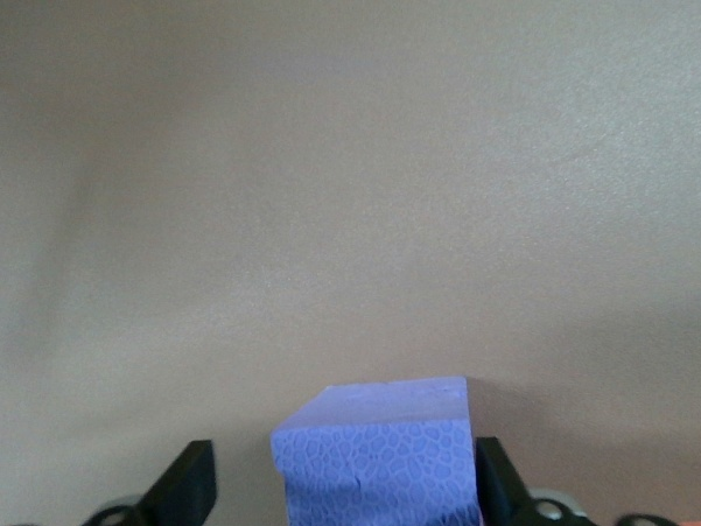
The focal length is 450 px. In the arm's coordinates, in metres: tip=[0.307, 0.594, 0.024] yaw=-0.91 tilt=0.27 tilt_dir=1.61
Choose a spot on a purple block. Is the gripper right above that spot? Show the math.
Purple block: at (374, 460)
Where the gripper would land: (346, 446)
Offset right in the picture ≈ 0.017 m
Offset up in the picture ≈ 0.006 m, after correcting for the viewing angle (in raw pixels, the point is below the landing spot)
Picture right, in the arm's axes = (cos(yaw), sin(yaw)) = (cos(-0.91), sin(-0.91)) = (0.614, -0.790)
Picture up, in the arm's axes = (-sin(yaw), cos(yaw)) = (0.790, 0.614)
Move = offset right × picture right + offset up × picture up = 0.017 × (0.614, -0.790) + 0.006 × (0.790, 0.614) = (0.015, -0.010) m
New position = tip + move = (0.307, 0.594) + (0.015, -0.010) = (0.322, 0.584) m
Distance to move = √(0.015² + (-0.010)²) = 0.018 m
Lined up (within 0.02 m)? 0.018 < 0.02, so yes
